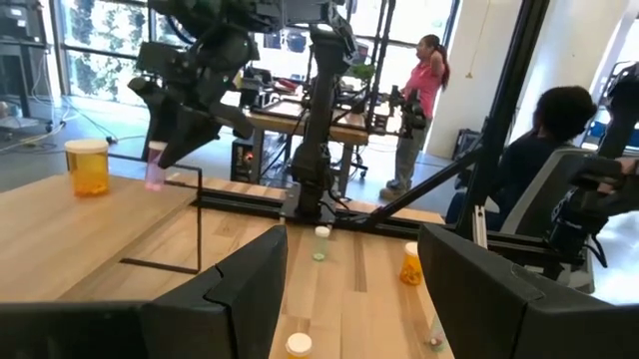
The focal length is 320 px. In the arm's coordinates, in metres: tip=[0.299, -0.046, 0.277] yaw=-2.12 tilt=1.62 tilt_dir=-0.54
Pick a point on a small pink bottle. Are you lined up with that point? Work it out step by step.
Small pink bottle: pixel (156, 176)
Spot straight below the gripper: below the picture
Gap right in the picture ≈ -0.216 m
Gap up in the picture ≈ 0.304 m
Picture right, in the arm's axes = (cos(yaw), sin(yaw)) = (cos(-2.12), sin(-2.12)) = (-0.522, -0.853)
Picture up, in the arm's axes = (-sin(yaw), cos(yaw)) = (0.853, -0.522)
Move = gap right × picture right + gap up × picture up = -0.216 × (-0.522, -0.853) + 0.304 × (0.853, -0.522) = (0.372, 0.026) m
New position = tip + move = (0.299, -0.046) + (0.372, 0.026) = (0.671, -0.020) m
Distance to move = √(0.372² + 0.026²) = 0.373 m
Lined up (within 0.02 m)? 0.373 ≥ 0.02, so no
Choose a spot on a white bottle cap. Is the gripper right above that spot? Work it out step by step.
White bottle cap: pixel (301, 342)
Spot straight below the gripper: below the picture
Gap right in the picture ≈ 0.002 m
Gap up in the picture ≈ 0.184 m
Picture right, in the arm's axes = (cos(yaw), sin(yaw)) = (cos(-2.12), sin(-2.12)) = (-0.522, -0.853)
Picture up, in the arm's axes = (-sin(yaw), cos(yaw)) = (0.853, -0.522)
Move = gap right × picture right + gap up × picture up = 0.002 × (-0.522, -0.853) + 0.184 × (0.853, -0.522) = (0.156, -0.098) m
New position = tip + move = (0.299, -0.046) + (0.156, -0.098) = (0.455, -0.144) m
Distance to move = √(0.156² + (-0.098)²) = 0.184 m
Lined up (within 0.02 m)? 0.184 ≥ 0.02, so no
